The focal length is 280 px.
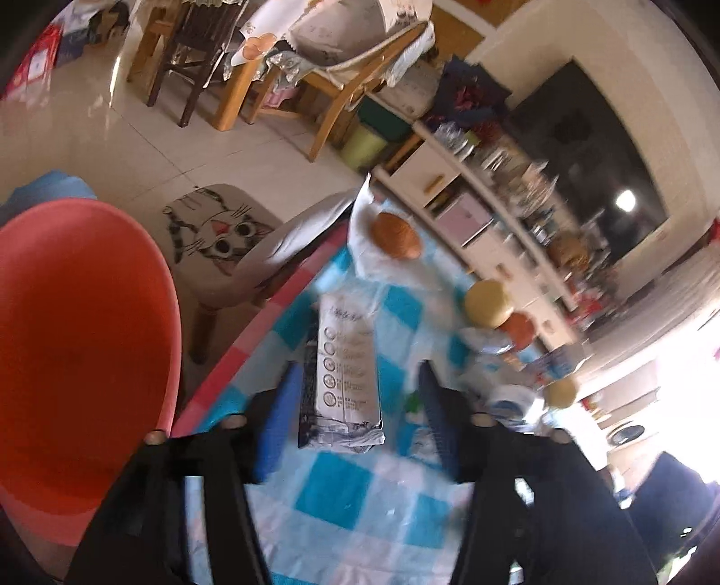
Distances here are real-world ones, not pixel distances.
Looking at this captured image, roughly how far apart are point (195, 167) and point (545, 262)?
1749 mm

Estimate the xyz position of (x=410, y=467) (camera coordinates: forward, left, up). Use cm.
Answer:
(21.7, -4.4, -15.5)

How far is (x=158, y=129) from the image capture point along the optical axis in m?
0.77

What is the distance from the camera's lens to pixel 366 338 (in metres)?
0.23

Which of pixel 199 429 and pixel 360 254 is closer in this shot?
pixel 199 429

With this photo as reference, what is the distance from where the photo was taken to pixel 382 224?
0.35m

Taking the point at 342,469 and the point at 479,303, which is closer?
the point at 342,469

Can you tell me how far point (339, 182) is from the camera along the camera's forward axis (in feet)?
4.21

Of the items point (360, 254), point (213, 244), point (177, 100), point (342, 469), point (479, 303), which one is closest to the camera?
point (342, 469)

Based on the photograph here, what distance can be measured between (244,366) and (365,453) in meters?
0.12

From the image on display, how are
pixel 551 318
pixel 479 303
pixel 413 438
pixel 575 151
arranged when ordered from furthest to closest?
pixel 551 318
pixel 575 151
pixel 479 303
pixel 413 438

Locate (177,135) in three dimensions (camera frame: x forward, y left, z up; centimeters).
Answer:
(82.1, 77.2, 68.1)

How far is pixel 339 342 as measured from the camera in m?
0.21

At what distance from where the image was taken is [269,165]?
104.6 cm

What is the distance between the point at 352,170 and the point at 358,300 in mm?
1345

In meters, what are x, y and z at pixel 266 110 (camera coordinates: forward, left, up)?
(1.210, 0.529, 1.033)

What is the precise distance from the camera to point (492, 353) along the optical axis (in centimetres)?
34.7

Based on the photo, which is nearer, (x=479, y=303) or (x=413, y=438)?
(x=413, y=438)

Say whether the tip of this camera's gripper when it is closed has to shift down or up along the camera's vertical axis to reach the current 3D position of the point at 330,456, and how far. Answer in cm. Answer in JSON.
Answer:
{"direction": "down", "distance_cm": 8.6}

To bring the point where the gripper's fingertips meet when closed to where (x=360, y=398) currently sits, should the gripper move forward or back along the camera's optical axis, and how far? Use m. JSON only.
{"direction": "forward", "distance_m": 0.052}

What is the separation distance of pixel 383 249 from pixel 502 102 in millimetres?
1416

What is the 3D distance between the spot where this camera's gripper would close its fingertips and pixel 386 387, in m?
0.13

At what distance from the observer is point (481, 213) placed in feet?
4.17

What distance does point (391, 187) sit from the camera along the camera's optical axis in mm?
1378

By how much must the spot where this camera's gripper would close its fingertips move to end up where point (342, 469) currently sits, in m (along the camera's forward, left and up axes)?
(0.054, 0.015, -0.097)

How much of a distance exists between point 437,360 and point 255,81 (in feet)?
4.85

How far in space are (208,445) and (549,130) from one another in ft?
5.75
